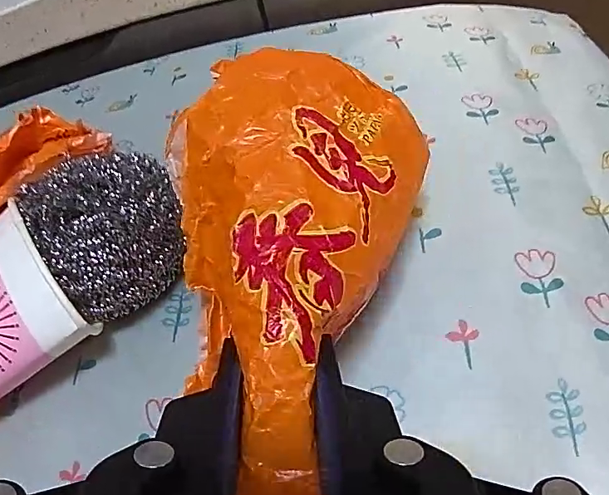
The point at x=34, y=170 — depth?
About 192 mm from the camera.
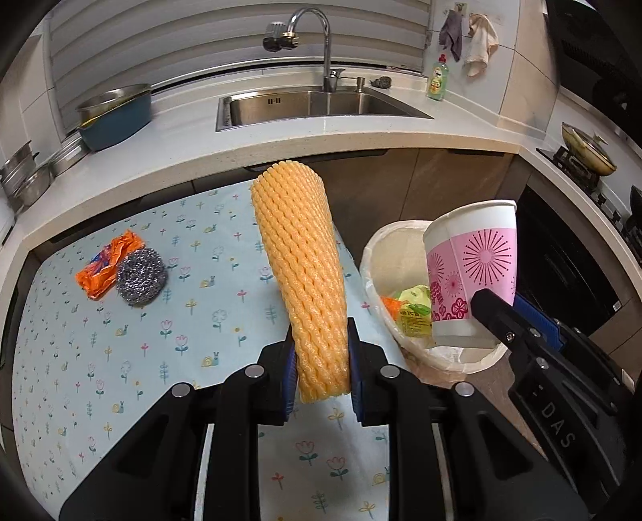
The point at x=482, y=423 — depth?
About 50 mm from the camera.
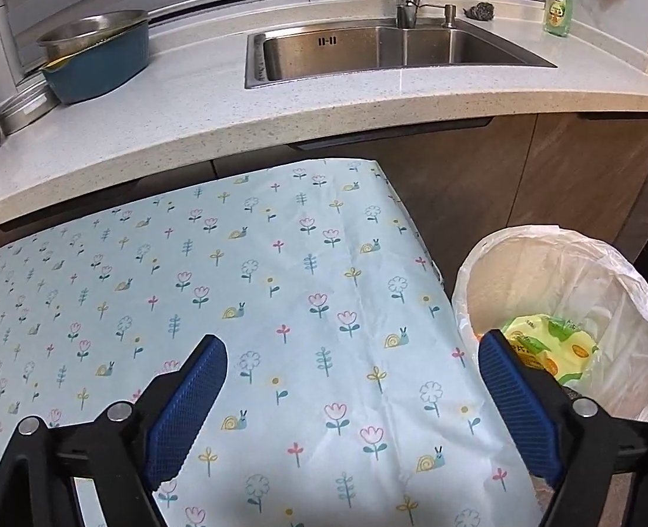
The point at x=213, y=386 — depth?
About 98 mm from the camera.
